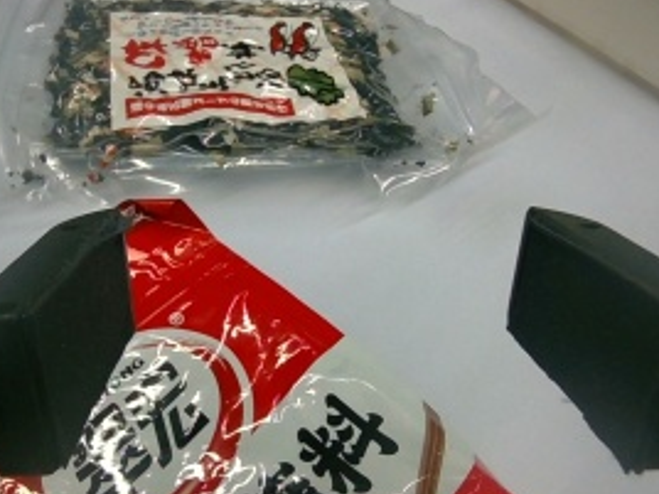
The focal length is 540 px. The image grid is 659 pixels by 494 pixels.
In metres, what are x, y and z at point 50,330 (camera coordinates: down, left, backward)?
(0.012, 0.039, -0.071)

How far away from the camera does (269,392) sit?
17.2 cm

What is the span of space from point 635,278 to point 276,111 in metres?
0.20

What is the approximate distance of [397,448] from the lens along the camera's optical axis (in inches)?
6.47

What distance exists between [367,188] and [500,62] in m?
0.17

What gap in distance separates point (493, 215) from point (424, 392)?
0.10 metres

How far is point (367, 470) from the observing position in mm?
159

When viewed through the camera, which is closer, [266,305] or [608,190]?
[266,305]

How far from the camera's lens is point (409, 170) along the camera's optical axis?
0.815 feet

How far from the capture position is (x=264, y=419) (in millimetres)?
166

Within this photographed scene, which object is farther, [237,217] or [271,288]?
[237,217]

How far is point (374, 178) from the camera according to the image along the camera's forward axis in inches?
9.51

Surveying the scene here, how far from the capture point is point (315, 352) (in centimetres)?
18.4

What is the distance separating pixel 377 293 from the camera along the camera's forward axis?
0.710ft

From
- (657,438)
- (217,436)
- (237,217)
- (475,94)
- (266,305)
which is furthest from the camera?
(475,94)

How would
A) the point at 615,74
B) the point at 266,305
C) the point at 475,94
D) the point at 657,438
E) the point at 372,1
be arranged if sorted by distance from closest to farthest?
the point at 657,438 → the point at 266,305 → the point at 475,94 → the point at 372,1 → the point at 615,74

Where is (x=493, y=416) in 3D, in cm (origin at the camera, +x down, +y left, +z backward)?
(6.0, -5.8, -19.2)

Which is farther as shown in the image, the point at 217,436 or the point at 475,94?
the point at 475,94

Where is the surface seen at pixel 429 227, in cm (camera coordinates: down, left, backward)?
(-0.9, -4.5, -24.7)

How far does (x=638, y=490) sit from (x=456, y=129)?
0.17 metres

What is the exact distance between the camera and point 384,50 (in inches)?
12.26

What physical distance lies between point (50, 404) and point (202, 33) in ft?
0.84

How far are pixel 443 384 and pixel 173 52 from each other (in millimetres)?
203
